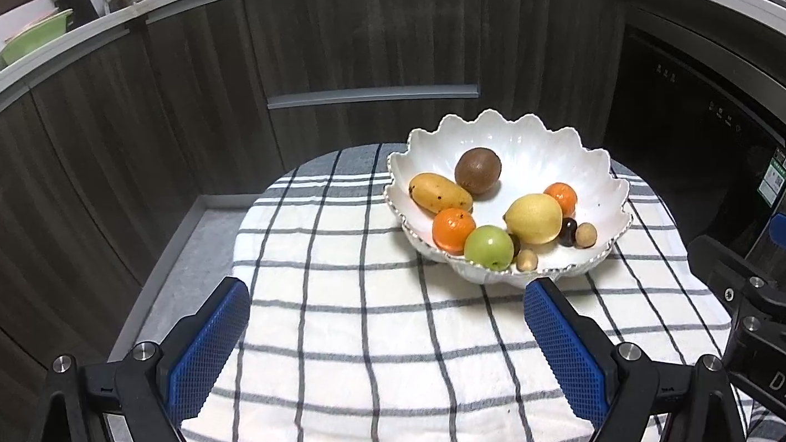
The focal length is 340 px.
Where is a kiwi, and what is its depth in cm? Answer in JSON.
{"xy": [478, 169], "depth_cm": 40.0}
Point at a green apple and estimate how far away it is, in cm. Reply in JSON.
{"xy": [487, 246], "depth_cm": 30.3}
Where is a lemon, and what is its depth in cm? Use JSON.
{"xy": [533, 216], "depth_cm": 32.5}
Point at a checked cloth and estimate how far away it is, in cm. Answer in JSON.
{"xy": [383, 389], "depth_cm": 24.8}
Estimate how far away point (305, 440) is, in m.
0.209
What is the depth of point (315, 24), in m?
0.776
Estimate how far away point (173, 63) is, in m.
0.828
